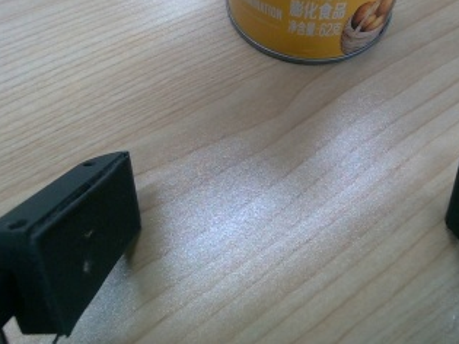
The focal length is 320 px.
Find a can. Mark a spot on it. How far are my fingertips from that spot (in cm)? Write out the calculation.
Where the fingertips would meet: at (300, 174), depth ≈ 11.2 cm
Can: at (309, 28), depth ≈ 10.7 cm
Forward = object depth - fingertip depth = 10.7 - 11.2 = -0.5 cm
Right of the fingertips ≈ 0.3 cm
Down from the fingertips ≈ -5.0 cm
Straight-line distance = sqrt(forward^2 + right^2 + down^2) = sqrt((-0.5)^2 + 0.3^2 + (-5.0)^2) = 5.0 cm
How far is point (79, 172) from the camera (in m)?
0.070
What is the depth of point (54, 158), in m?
0.104
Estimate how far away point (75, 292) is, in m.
0.062
